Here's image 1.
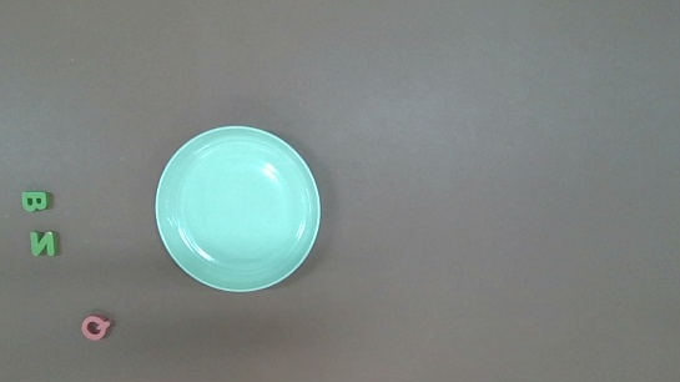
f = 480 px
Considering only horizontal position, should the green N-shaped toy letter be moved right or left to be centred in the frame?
right
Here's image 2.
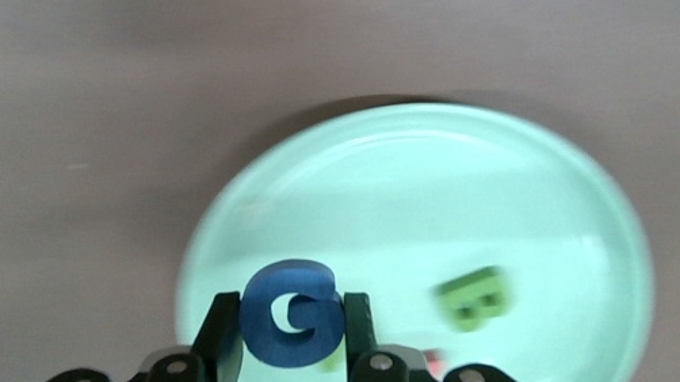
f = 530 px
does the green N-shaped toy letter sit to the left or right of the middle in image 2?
right
